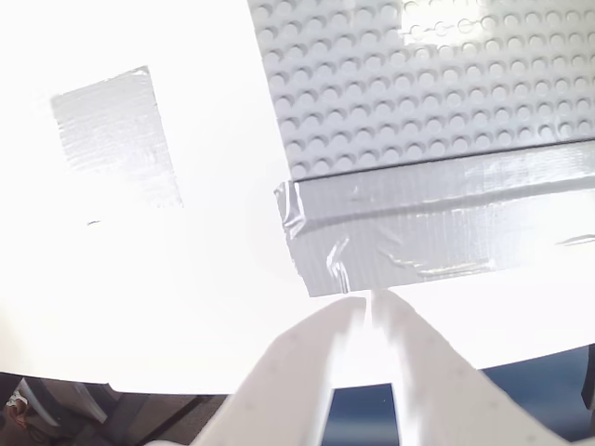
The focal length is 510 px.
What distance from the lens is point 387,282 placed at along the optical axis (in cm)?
19.5
